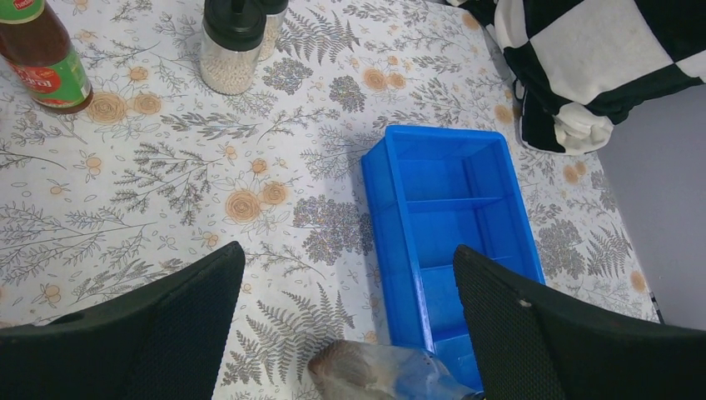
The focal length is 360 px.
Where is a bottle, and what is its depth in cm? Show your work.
Location: (231, 62)
Edges: (201, 44), (260, 49)
Apparent span = sqrt((260 - 201)^2 + (49 - 44)^2) = 59 px
Real span: about 6.2 cm
Distance = focal length * real span / apparent span = 360 * 6.2 / 59 = 37.8 cm
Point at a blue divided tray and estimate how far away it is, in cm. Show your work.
Location: (447, 207)
Edges: (379, 266), (533, 241)
Apparent span = sqrt((533 - 379)^2 + (266 - 241)^2) = 156 px
Real span: about 20.6 cm
Distance = focal length * real span / apparent span = 360 * 20.6 / 156 = 47.5 cm
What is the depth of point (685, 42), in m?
0.492
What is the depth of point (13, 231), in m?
0.327
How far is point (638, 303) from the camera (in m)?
0.658
